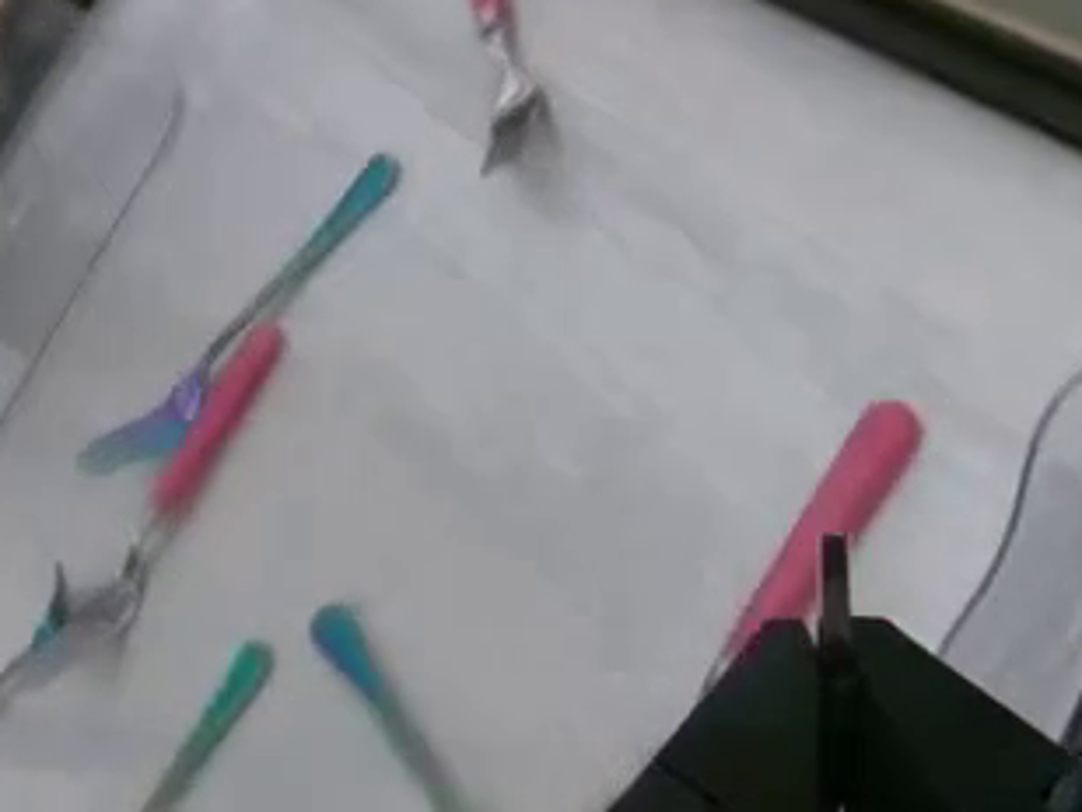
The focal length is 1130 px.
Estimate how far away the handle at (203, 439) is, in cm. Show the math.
True size: about 10.2 cm
Opposite edges: (159, 516), (271, 326)
Size in pixels = sqrt((271 - 159)^2 + (516 - 326)^2) = 221 px
Distance from the camera = focal length * true size / size in pixels = 1130 * 10.2 / 221 = 52.2 cm
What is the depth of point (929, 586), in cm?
34.8
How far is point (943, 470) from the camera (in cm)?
35.6
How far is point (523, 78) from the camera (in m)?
0.484
